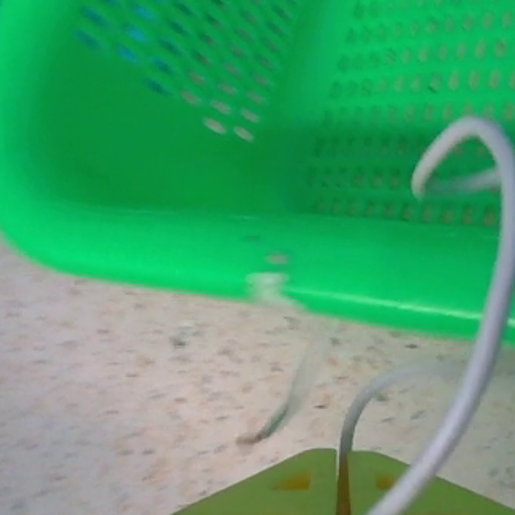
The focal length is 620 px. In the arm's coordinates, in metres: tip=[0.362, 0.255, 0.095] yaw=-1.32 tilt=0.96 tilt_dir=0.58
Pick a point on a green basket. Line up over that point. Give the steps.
Green basket: pixel (146, 233)
Going straight down, the gripper lands at: (479, 506)
Gap right in the image ≈ -0.032 m
Gap up in the image ≈ 0.042 m
Image right, in the arm's axes = (cos(yaw), sin(yaw)) = (cos(-1.32), sin(-1.32)) = (0.248, -0.969)
Image up, in the arm's axes = (-sin(yaw), cos(yaw)) = (0.969, 0.248)
Move = gap right · image right + gap up · image up = -0.032 · (0.248, -0.969) + 0.042 · (0.969, 0.248) = (0.033, 0.041) m
Target = tip + move = (0.362, 0.255) + (0.033, 0.041) = (0.395, 0.296) m
Distance to move = √(0.033² + 0.041²) = 0.053 m
Lined up to begin with (within 0.02 m)? 0.053 ≥ 0.02, so no
